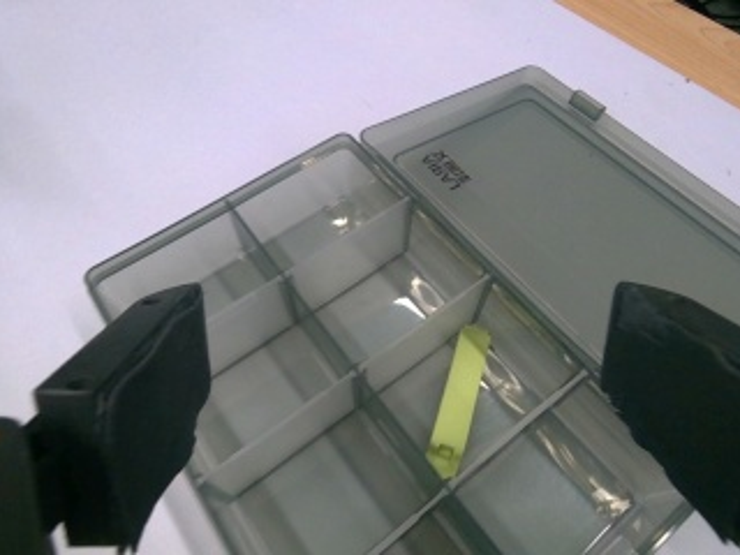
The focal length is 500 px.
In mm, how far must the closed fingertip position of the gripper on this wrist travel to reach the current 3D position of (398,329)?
117

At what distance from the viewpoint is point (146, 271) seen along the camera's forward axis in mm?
212

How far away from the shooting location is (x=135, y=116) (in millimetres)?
300

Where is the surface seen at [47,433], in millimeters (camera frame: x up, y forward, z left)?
(-19, 61, 40)

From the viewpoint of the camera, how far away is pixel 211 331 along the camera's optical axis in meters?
0.190

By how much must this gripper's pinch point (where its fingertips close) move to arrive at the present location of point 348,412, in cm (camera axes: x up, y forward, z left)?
(-4.9, 9.2, 1.6)

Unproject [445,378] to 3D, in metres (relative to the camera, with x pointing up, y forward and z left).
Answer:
(-0.043, 0.216, -0.032)

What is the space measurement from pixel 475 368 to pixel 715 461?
14.2 centimetres

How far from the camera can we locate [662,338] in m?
0.078

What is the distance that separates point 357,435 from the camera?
0.204 meters

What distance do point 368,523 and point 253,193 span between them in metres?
0.143

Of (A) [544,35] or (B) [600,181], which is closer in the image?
(B) [600,181]

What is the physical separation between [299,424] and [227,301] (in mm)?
83

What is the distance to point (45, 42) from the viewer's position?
0.335 meters

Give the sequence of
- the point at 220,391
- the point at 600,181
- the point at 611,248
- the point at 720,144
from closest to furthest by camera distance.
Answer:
the point at 220,391, the point at 611,248, the point at 600,181, the point at 720,144

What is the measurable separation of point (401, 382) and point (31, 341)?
0.170m

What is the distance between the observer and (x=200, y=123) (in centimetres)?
29.7

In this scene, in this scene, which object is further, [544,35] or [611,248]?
[544,35]

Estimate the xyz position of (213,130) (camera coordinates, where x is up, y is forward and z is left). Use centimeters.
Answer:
(8.7, 29.4, 9.2)

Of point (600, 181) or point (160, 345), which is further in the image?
point (600, 181)

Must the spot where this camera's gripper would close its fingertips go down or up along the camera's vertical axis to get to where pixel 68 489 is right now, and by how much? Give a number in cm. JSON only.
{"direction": "down", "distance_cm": 2.0}

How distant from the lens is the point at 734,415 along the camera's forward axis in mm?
65

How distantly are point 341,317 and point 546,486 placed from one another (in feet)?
0.357

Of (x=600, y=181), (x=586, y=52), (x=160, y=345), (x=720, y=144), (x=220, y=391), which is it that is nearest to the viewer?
(x=160, y=345)

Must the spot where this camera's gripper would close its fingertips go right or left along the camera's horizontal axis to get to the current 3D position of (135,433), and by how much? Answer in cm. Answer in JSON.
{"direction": "left", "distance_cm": 3.8}

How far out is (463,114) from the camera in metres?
0.276

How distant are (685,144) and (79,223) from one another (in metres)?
0.335
